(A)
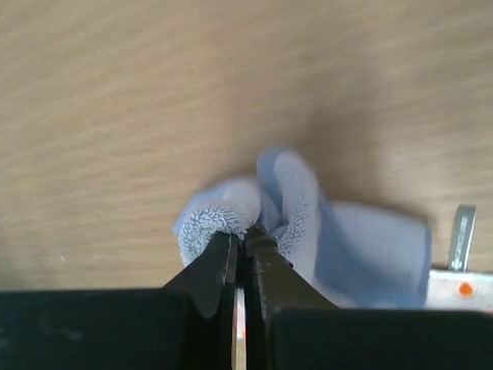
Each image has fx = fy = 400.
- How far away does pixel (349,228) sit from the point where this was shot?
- About 35.1 centimeters.
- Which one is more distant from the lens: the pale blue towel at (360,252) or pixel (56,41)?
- Pixel (56,41).
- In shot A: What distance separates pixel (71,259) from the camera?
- About 55.7 centimeters.
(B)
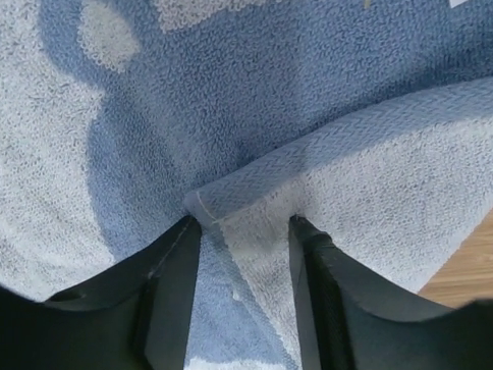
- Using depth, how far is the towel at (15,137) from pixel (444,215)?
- About 15.2 centimeters.
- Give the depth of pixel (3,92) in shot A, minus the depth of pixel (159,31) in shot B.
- 42.1 centimeters.
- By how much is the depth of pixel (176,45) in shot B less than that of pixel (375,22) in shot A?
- 19.8 centimeters.
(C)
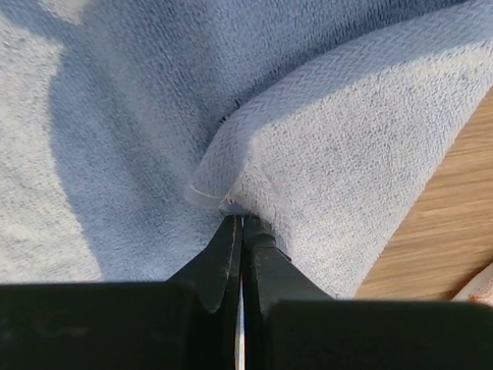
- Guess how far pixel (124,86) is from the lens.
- About 12.7 centimeters.
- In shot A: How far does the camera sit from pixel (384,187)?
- About 34.3 centimeters.
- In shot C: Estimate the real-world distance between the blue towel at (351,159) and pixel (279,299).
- About 8.1 centimeters.
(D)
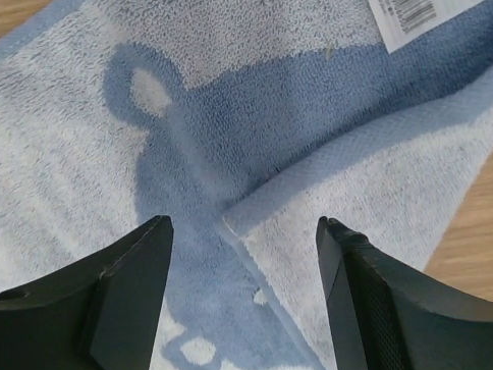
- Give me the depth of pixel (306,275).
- About 19.7 centimeters.
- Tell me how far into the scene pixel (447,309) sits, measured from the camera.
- About 7.0 centimeters.
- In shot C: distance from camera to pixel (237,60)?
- About 12.6 centimeters.
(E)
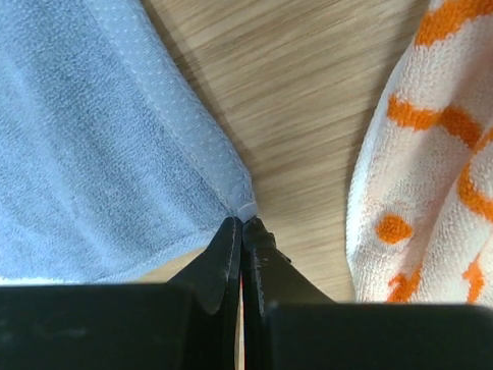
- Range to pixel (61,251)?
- About 17.9 centimeters.
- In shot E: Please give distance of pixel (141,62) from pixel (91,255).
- About 9.2 centimeters.
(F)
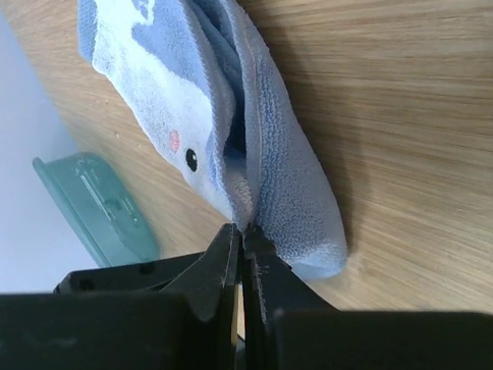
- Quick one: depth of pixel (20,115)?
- About 72.4 centimeters.
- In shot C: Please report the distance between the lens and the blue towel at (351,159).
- About 14.4 centimeters.
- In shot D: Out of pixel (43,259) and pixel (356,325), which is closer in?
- Pixel (356,325).
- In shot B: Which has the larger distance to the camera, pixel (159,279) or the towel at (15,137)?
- The towel at (15,137).
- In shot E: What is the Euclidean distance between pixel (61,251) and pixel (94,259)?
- About 1.6 centimeters.
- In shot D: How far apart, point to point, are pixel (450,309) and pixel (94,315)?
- About 6.6 centimeters.
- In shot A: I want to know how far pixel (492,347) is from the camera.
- About 3.2 centimeters.
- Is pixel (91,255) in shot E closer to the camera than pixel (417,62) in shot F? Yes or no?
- No.
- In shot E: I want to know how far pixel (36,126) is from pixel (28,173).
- About 2.2 centimeters.
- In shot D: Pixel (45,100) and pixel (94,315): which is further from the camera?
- Pixel (45,100).
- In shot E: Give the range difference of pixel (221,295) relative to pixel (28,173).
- About -8.3 centimeters.
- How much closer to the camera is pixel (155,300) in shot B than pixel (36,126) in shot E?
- 6.9 centimeters.
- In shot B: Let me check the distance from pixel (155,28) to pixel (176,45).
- About 0.7 centimeters.
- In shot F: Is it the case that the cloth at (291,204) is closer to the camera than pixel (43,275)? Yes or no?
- Yes.
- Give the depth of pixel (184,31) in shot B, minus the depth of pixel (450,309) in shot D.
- 4.4 centimeters.
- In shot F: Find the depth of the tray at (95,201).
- About 53.9 centimeters.
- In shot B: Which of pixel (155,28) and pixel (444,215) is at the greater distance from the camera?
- Pixel (444,215).
